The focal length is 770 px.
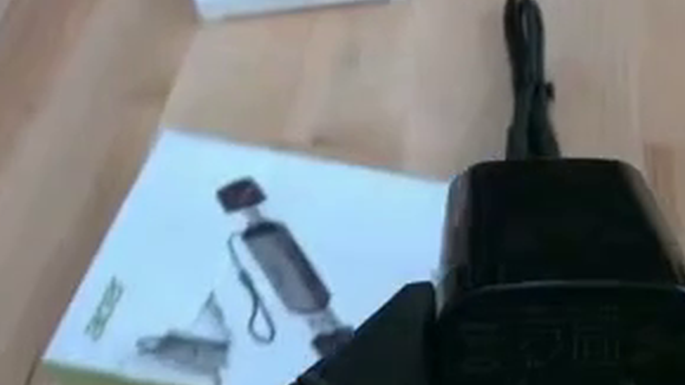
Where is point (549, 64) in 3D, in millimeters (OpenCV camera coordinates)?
(81, -50, 295)

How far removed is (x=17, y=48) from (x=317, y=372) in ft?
0.926

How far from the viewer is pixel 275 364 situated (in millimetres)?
219

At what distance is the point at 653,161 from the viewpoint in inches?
10.38

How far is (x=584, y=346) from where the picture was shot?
82mm

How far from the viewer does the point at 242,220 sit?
248mm

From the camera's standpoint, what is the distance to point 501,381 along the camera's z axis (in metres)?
0.084

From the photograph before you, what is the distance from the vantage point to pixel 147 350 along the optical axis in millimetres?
227

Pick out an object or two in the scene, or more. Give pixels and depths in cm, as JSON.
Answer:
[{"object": "black plug", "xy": [568, 329], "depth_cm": 8.2}]

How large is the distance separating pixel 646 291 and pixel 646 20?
0.257 metres

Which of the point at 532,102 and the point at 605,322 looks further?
the point at 532,102

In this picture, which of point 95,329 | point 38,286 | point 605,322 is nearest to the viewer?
point 605,322

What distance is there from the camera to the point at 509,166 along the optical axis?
11.2 centimetres

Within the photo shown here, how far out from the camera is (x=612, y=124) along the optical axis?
0.275m

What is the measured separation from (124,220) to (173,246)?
1.9cm

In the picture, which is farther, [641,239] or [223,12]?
[223,12]

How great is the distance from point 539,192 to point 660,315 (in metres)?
0.028

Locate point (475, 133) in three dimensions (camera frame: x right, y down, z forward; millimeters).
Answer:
(49, -22, 279)
